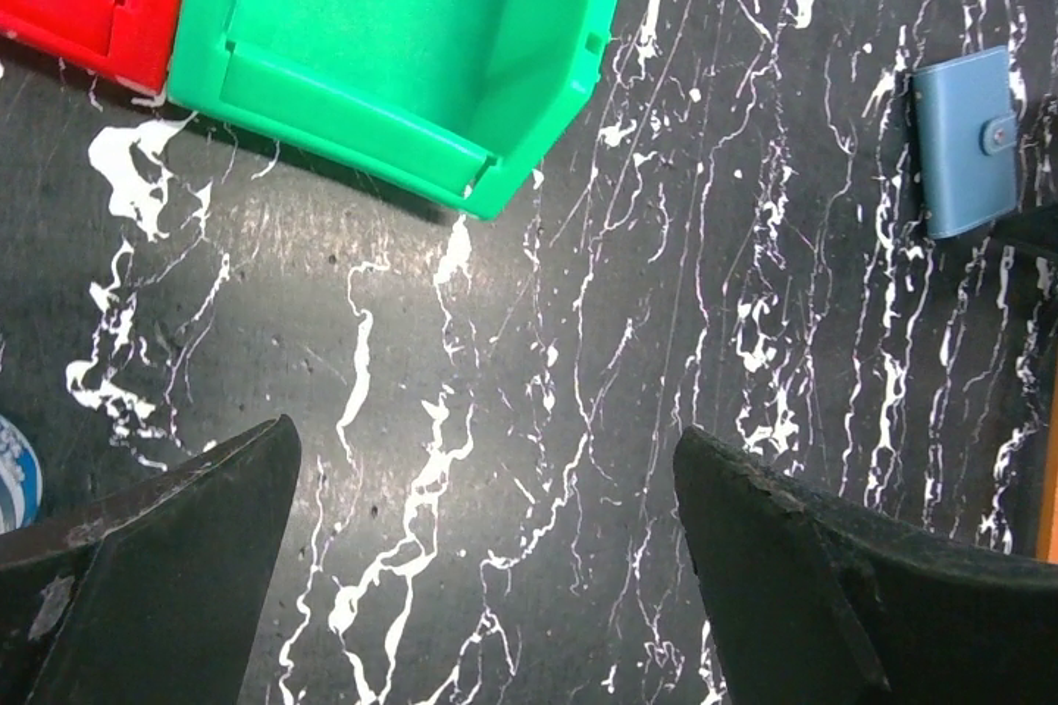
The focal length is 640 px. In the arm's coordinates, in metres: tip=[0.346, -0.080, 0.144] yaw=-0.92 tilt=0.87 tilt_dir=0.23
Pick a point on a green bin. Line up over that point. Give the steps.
Green bin: at (431, 91)
Where the gripper would land: (350, 371)
Error right in the picture ~ 0.034 m
Error up in the picture ~ 0.115 m
Picture right, in the arm's axes = (cos(yaw), sin(yaw)) = (cos(-0.92), sin(-0.92)) = (0.606, -0.796)
Picture up, in the arm's axes = (-sin(yaw), cos(yaw)) = (0.796, 0.606)
Move = error right * picture right + error up * picture up = 0.034 * (0.606, -0.796) + 0.115 * (0.796, 0.606) = (0.112, 0.043) m
Goal = tip + move = (0.346, -0.080) + (0.112, 0.043) = (0.458, -0.037) m
Distance to move = sqrt(0.112**2 + 0.043**2) = 0.120 m
Lined up before the move (within 0.02 m)? 0.120 >= 0.02, so no
